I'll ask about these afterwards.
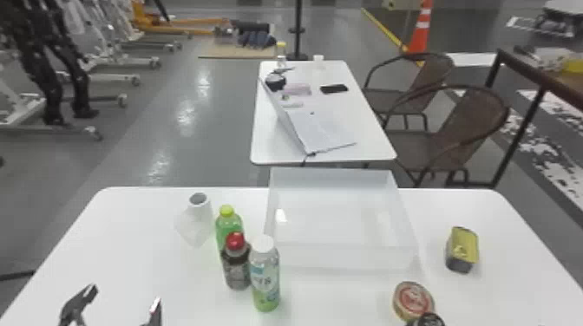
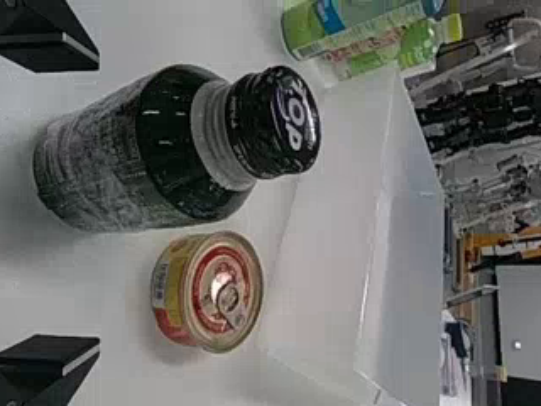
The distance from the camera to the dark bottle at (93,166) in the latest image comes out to 14.7 centimeters.
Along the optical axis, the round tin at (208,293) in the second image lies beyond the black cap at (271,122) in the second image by 11.1 centimeters.
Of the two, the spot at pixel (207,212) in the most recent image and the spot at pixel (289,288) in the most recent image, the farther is the spot at pixel (289,288) in the most recent image.
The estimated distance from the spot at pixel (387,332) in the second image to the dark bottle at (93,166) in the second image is 48.1 centimeters.
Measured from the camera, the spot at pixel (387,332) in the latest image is 51.6 centimeters away.
